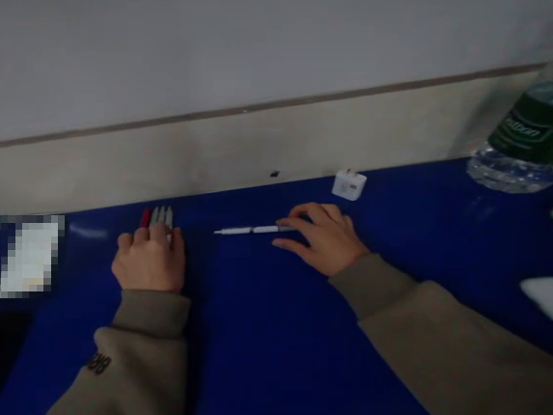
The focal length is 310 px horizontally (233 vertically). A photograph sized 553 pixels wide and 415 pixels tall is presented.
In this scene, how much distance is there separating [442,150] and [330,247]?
337mm

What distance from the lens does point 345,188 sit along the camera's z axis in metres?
0.507

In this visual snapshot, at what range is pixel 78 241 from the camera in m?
0.461

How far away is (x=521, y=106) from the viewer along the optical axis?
0.443 meters

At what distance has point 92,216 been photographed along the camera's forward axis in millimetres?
493

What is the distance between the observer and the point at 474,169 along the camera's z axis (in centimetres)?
54.5

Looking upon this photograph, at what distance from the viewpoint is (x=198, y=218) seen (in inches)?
19.10

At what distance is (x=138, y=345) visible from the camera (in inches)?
11.33

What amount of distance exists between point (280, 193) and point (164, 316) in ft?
1.029

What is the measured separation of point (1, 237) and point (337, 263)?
0.539 meters

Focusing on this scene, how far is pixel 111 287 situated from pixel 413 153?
1.768ft

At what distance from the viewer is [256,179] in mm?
542

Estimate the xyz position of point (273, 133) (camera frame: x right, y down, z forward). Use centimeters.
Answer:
(-0.4, -14.8, 46.4)

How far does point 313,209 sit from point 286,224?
0.151ft

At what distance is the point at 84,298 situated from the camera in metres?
0.396

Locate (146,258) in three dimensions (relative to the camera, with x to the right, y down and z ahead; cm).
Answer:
(-14.8, 7.7, 34.9)

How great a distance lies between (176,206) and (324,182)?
272mm

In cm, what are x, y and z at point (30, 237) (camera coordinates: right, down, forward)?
(-40.9, 6.9, 47.2)
